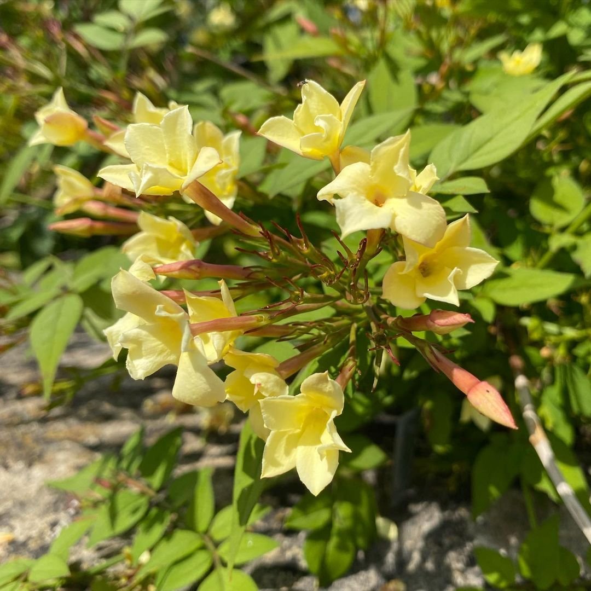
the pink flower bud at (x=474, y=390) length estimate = 2 cm
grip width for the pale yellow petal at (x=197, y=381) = 1 cm
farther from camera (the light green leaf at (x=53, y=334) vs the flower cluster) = The light green leaf
